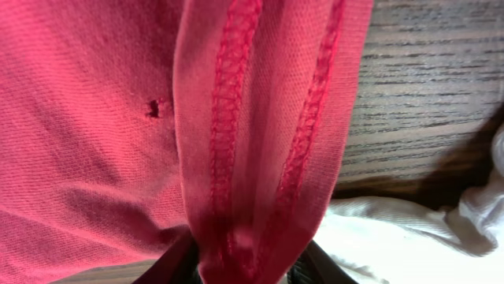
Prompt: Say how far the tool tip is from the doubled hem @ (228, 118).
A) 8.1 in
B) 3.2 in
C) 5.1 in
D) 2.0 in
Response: D

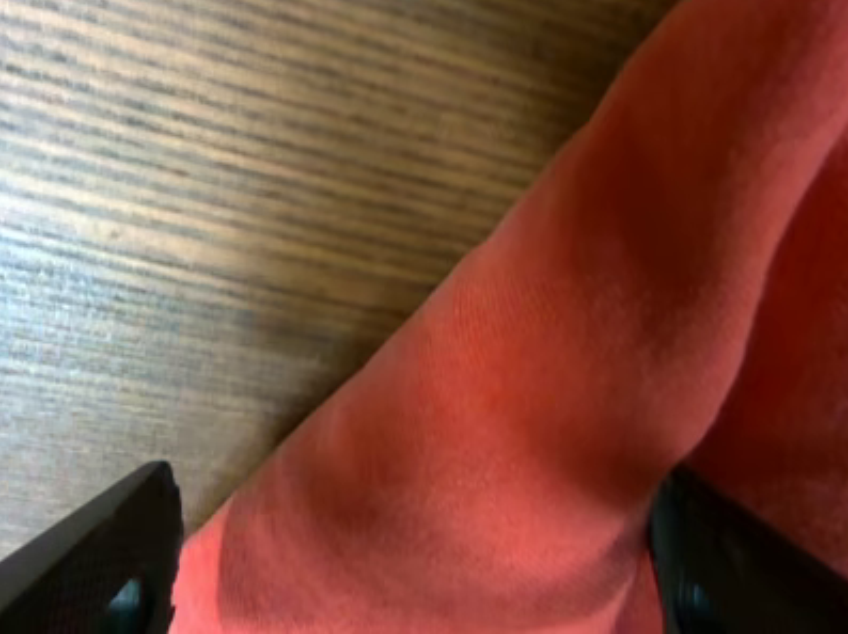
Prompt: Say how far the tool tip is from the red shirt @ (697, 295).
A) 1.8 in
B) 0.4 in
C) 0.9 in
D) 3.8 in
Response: A

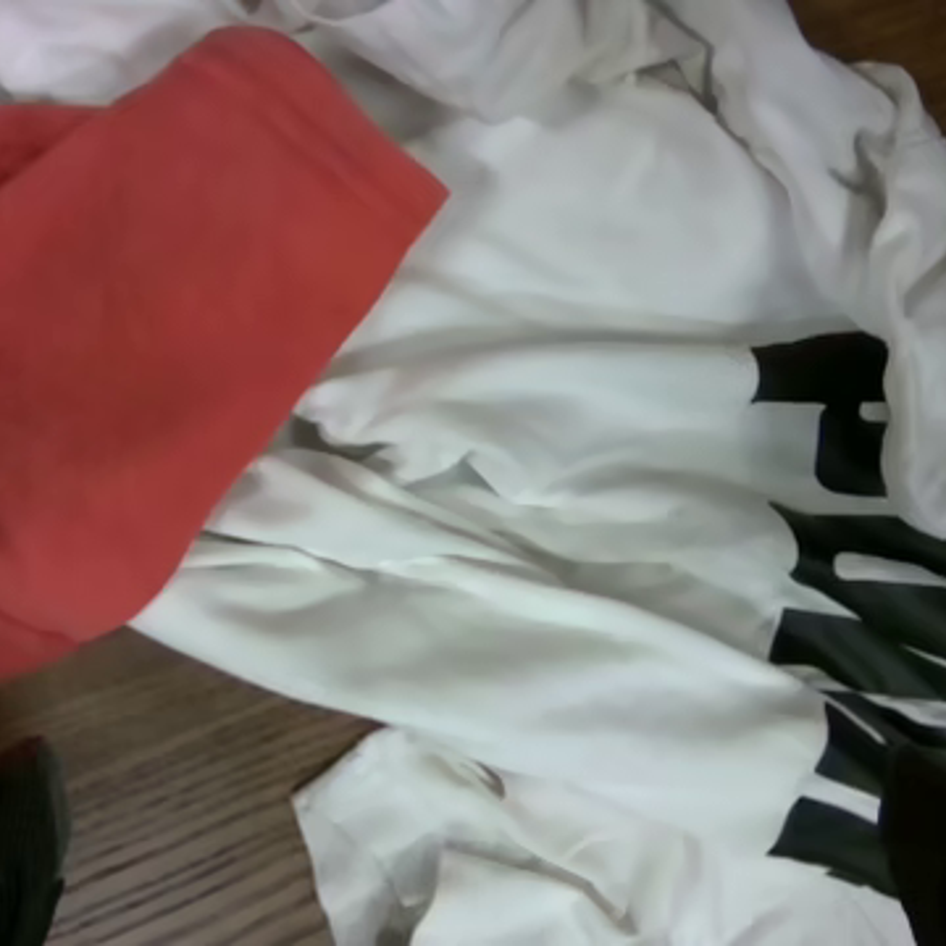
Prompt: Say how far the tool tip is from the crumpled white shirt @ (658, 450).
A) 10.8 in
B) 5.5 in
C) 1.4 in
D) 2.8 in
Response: B

